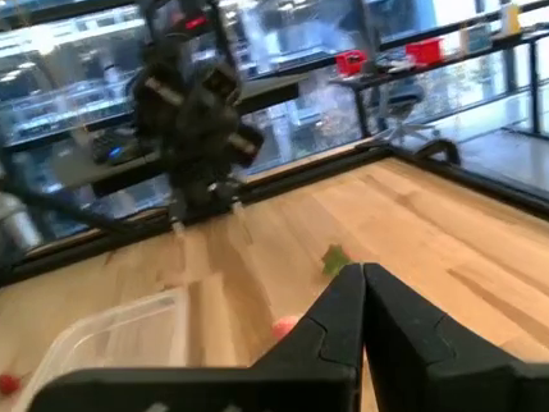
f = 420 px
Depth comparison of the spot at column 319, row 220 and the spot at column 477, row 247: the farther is the spot at column 319, row 220.
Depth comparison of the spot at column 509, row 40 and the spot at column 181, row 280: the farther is the spot at column 509, row 40.
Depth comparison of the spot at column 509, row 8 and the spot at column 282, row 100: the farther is the spot at column 509, row 8.
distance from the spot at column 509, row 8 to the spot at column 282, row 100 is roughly 2.09 meters
